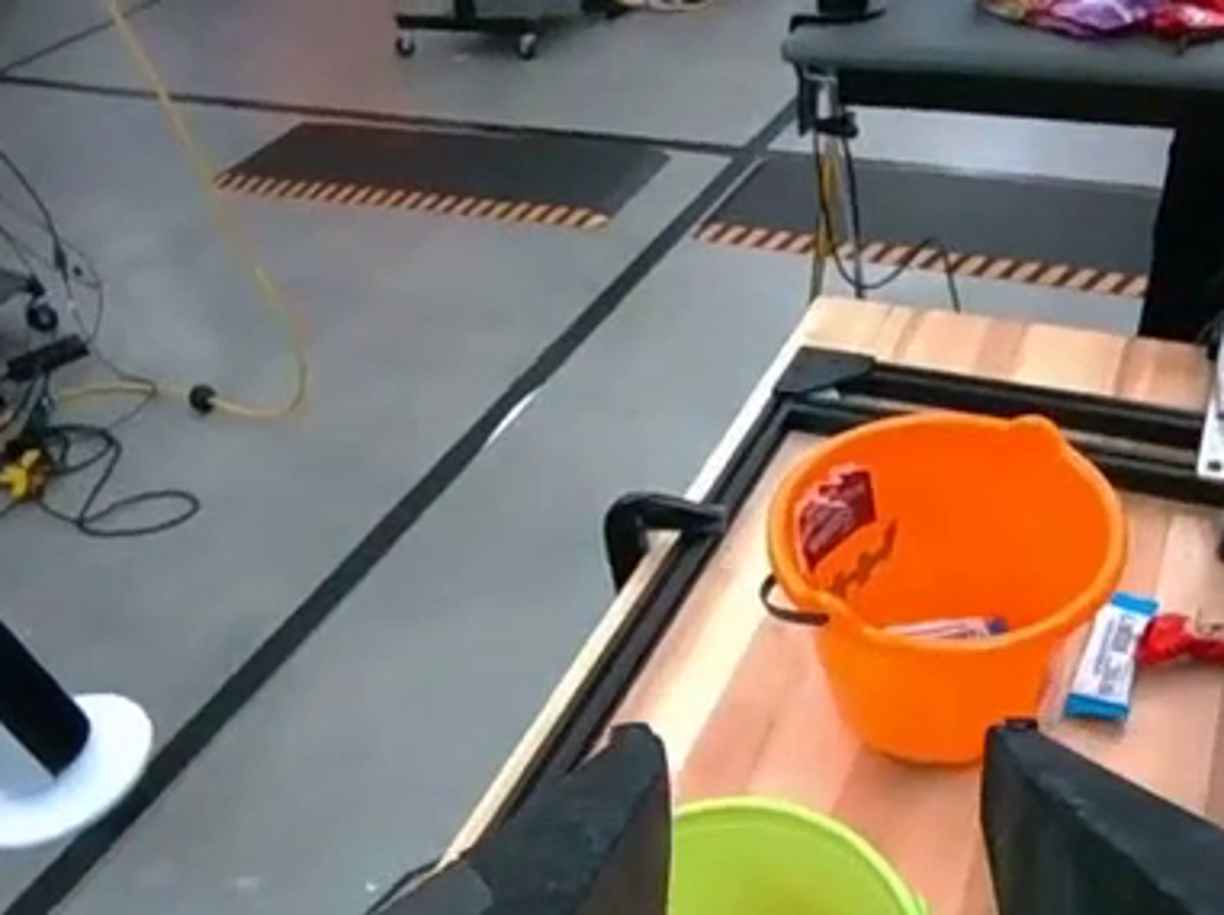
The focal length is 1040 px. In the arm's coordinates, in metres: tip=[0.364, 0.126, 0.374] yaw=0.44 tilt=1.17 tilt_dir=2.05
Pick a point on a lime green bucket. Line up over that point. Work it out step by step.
Lime green bucket: at (779, 881)
Spot straight below the gripper: below the image
Error right in the image ≈ -0.022 m
Error up in the image ≈ 0.171 m
Image right, in the arm's axes = (cos(yaw), sin(yaw)) = (cos(0.44), sin(0.44)) = (0.905, 0.426)
Image up, in the arm's axes = (-sin(yaw), cos(yaw)) = (-0.426, 0.905)
Move = error right * image right + error up * image up = -0.022 * (0.905, 0.426) + 0.171 * (-0.426, 0.905) = (-0.093, 0.145) m
Target = tip + move = (0.364, 0.126) + (-0.093, 0.145) = (0.271, 0.271) m
Distance to move = sqrt((-0.093)^2 + 0.145^2) = 0.172 m
Lined up already (within 0.02 m)? 0.172 >= 0.02, so no
